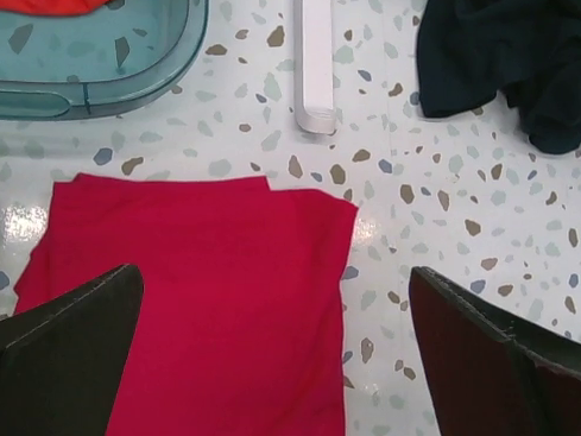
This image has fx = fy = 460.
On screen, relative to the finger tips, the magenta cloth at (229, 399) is lower.
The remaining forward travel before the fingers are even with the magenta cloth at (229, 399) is 3.9 cm.
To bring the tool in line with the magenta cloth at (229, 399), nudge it left.
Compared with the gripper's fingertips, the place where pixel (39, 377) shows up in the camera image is lower.
